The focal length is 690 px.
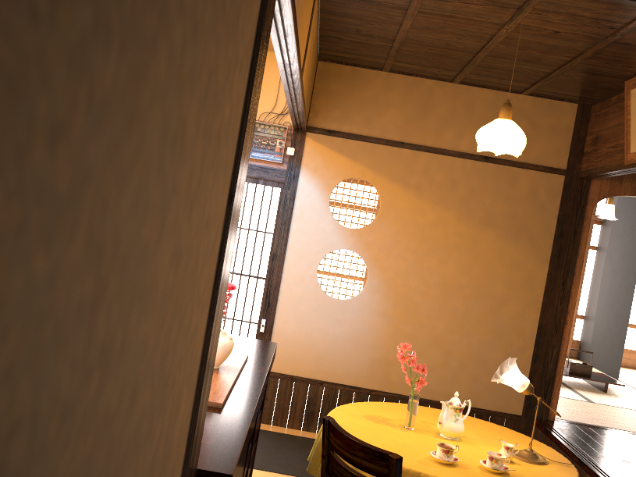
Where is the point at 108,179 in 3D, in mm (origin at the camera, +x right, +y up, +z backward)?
(-227, 64, -746)

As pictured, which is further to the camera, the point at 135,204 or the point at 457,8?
the point at 457,8

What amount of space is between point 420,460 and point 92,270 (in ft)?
9.20

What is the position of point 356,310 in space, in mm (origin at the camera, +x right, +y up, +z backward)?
(315, -593, -5723)

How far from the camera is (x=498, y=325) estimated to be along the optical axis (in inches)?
225

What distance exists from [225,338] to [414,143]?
3128 millimetres

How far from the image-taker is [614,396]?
7.46 meters

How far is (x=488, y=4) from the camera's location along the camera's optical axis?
380 centimetres

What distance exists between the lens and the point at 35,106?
1.74ft

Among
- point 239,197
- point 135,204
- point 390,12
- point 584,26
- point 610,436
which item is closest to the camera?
point 135,204

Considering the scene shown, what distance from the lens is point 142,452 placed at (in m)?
1.19

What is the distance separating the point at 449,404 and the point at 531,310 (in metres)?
2.29

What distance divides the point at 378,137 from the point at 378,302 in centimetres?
136

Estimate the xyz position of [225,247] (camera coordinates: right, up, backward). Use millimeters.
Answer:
(-235, -24, -1741)

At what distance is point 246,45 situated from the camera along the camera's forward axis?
5.23 ft

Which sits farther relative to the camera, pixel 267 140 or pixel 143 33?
pixel 267 140

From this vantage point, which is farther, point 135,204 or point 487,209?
point 487,209

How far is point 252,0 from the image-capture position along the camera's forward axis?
157 cm

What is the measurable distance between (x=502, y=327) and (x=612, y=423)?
1.39 metres

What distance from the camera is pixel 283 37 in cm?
285

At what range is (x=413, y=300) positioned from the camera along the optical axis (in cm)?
572

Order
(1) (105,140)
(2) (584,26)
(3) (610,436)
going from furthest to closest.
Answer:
(3) (610,436) > (2) (584,26) > (1) (105,140)

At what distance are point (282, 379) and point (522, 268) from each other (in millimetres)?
2172
